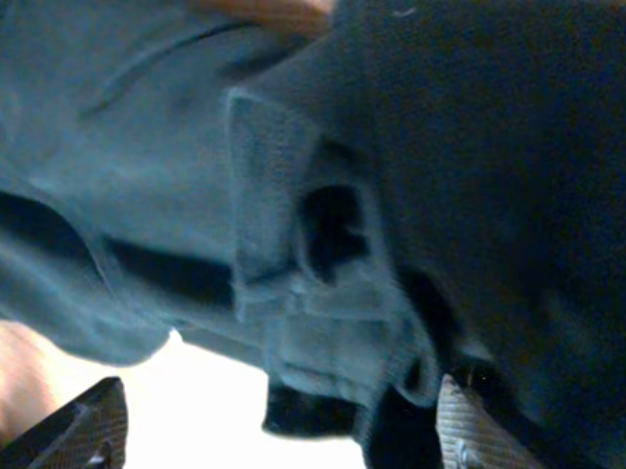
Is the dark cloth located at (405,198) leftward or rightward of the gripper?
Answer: Right.
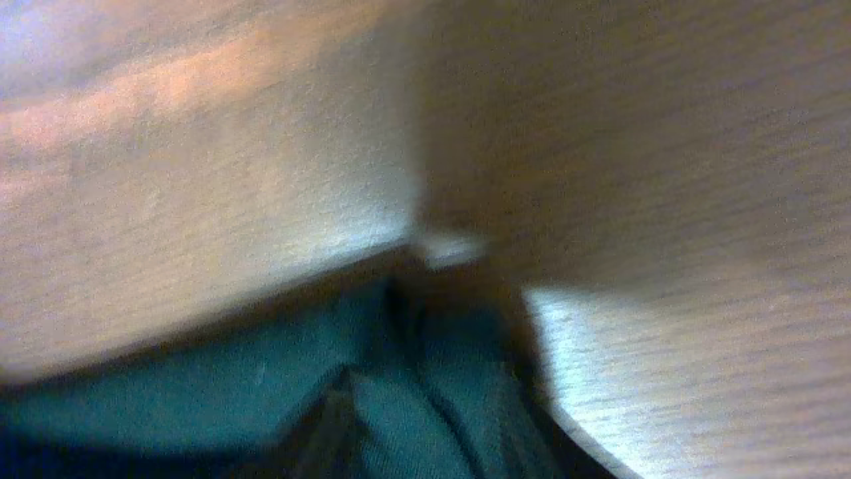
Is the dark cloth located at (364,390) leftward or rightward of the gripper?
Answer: Left.
